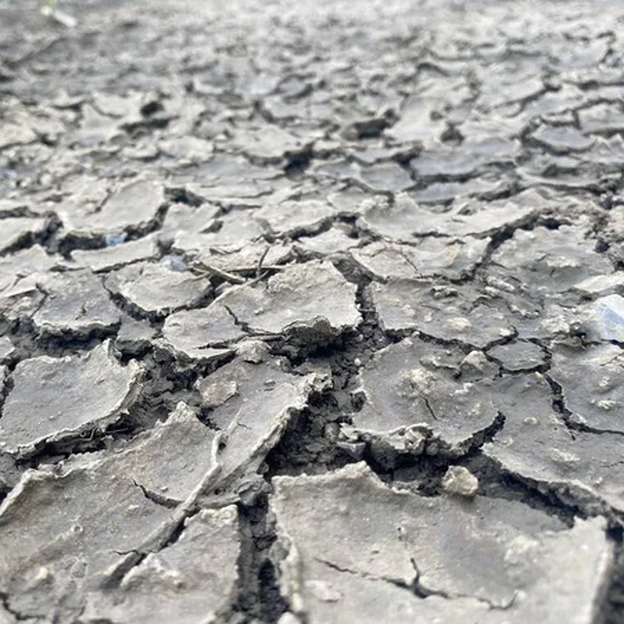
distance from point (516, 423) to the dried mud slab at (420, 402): 1.9 inches
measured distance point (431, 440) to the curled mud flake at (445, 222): 8.7 inches
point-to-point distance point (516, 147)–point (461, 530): 15.9 inches
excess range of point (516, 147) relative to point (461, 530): 13.0 inches
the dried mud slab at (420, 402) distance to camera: 23.0 inches
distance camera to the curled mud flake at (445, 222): 29.3 inches
